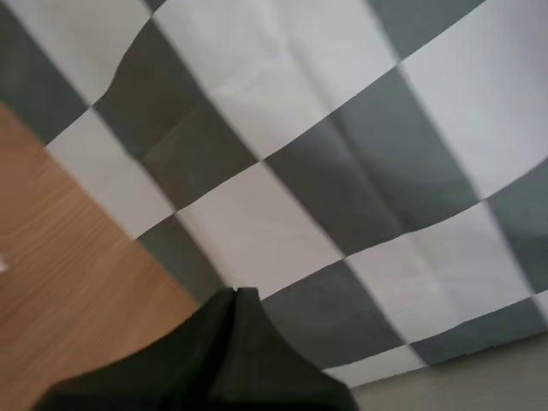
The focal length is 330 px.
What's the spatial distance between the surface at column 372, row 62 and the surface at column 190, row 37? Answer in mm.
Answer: I'd say 161 millimetres.
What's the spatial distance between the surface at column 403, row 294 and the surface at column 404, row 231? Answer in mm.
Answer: I'd say 94 millimetres.
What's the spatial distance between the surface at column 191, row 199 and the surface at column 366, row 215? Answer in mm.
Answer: I'd say 200 millimetres.
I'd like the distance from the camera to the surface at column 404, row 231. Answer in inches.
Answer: About 14.1 inches.
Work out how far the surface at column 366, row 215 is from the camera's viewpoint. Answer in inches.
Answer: 13.9 inches, roughly.
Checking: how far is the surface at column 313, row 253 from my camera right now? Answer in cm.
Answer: Close to 39.4 centimetres.
